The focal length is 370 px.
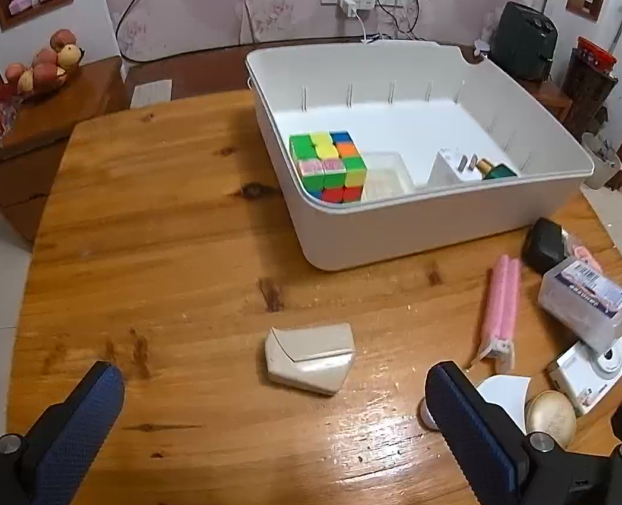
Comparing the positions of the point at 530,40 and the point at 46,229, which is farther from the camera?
the point at 530,40

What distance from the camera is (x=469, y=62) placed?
118.9 cm

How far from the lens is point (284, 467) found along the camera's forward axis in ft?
0.668

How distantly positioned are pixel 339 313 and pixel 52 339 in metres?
0.235

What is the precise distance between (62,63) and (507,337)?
1.157 metres

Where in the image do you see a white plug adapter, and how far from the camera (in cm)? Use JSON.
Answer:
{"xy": [451, 167], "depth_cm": 29.2}

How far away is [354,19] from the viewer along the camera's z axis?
1.149m

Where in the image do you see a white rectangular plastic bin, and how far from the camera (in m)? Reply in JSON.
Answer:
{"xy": [395, 232], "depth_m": 0.260}

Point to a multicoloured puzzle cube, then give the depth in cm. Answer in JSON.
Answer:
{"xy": [328, 167], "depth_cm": 27.9}

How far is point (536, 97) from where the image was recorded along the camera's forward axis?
1113 mm

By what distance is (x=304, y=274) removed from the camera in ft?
0.946

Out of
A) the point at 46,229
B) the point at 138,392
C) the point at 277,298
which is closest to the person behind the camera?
the point at 138,392

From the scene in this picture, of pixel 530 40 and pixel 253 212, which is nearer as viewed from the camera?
pixel 253 212

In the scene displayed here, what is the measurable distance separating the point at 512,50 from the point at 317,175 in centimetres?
137.4

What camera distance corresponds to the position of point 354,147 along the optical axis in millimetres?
297

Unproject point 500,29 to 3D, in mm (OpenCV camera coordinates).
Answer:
(784, -881, 1115)

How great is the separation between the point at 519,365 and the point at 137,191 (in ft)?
1.259

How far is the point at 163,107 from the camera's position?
42.1cm

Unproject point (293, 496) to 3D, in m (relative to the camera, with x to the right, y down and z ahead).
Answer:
(-0.007, 0.154, 0.193)

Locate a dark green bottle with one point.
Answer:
(499, 170)

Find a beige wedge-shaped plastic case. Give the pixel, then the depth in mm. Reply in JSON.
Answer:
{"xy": [310, 357], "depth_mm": 225}

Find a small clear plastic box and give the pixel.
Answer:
(386, 176)

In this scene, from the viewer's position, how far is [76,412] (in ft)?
0.231
